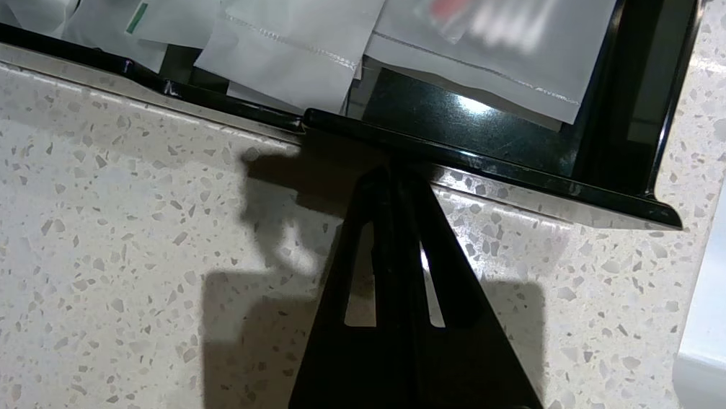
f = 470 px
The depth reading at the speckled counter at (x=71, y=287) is 0.164 metres.
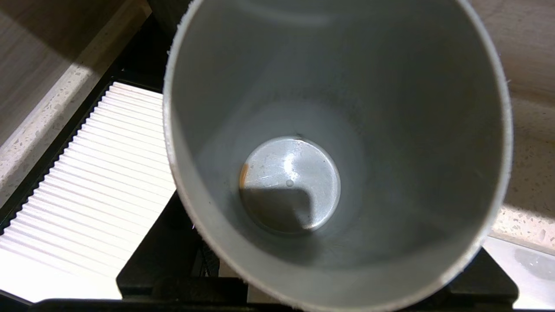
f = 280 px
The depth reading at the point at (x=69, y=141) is 0.187 metres.
